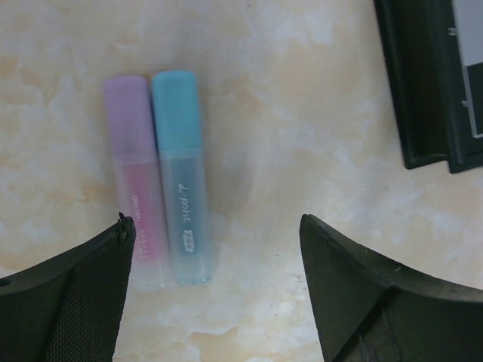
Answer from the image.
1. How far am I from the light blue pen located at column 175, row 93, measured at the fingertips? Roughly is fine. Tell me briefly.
Close to 7 cm.
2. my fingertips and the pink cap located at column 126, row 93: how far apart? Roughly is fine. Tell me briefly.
The gap is 8 cm.
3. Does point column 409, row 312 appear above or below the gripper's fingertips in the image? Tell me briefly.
In the image, point column 409, row 312 is below the gripper's fingertips.
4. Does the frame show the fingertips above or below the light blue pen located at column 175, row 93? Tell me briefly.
In the frame, the fingertips are below the light blue pen located at column 175, row 93.
